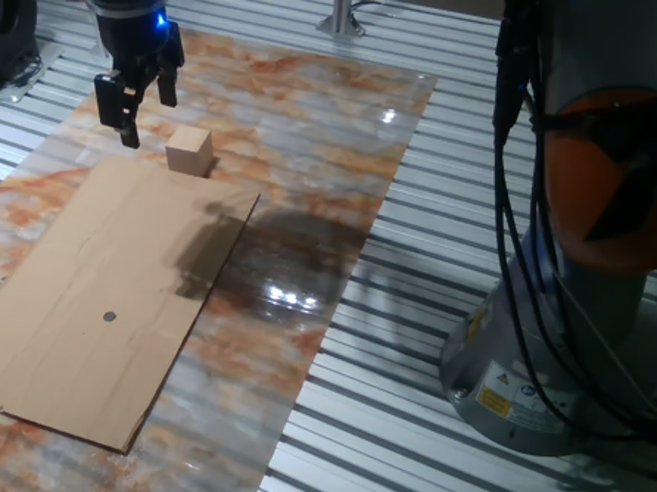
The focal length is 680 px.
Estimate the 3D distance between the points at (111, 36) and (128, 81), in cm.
5.3
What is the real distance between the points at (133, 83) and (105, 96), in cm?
3.7
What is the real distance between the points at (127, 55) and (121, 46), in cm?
1.1
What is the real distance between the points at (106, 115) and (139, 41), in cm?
9.1
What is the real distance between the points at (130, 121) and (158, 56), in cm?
8.0
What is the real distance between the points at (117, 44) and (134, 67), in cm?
3.4
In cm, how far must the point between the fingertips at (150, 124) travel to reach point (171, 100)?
4.5
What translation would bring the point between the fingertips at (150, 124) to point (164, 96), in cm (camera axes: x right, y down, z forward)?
1.4, -3.9, 1.8
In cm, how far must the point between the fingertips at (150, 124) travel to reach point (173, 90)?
5.1
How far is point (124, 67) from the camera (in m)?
0.73
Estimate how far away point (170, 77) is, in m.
0.83
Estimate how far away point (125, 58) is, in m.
0.73
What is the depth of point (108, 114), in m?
0.76
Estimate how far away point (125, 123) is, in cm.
77.1
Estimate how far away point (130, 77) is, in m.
0.74
